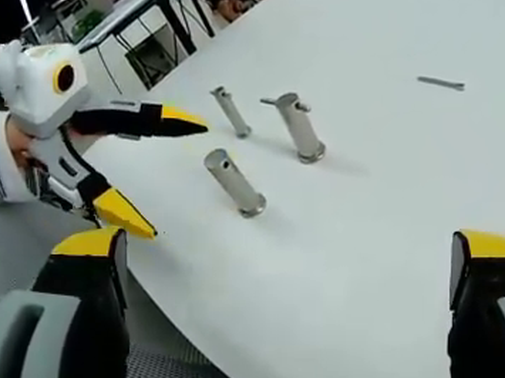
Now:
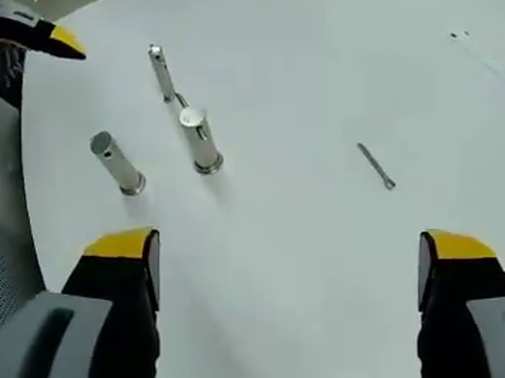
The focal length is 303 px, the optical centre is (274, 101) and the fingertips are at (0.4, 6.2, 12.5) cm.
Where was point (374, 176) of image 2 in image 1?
[444, 90]
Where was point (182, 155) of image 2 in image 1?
[286, 161]
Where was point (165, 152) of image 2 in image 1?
[269, 168]
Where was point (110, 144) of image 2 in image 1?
[226, 156]
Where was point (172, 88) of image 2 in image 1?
[243, 123]
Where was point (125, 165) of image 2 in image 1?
[242, 182]
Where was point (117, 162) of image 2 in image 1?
[235, 177]
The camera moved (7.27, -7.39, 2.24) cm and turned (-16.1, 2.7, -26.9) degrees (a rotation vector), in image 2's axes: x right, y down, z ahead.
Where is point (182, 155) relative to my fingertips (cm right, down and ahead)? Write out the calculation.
In image 1: (286, 161)
Lens distortion: small
Without the rotation = (286, 161) rotated by (16.1, -2.7, 26.9) degrees = (264, 74)
Shift in x = 264 - 182 = 82 px
Pixels from centre = 264 - 274 = -10 px
Depth = (focal length · move right - pixels from centre · move ahead) / shift = (303 · 7.27 - (-10) · 2.24) / 82 = (2202.81 - (-22.4)) / 82 = 2225.21 / 82 = 27.1 cm
Right of the camera ≈ -8.5 cm
Down from the camera ≈ 5.1 cm
Offset = (right, down, depth) - fingertips = (-8.5, 5.1, 27.1) - (0.4, 6.2, 12.5) = (-8.9, -1.1, 14.6) cm
Would the fingertips close on that exact spot? no
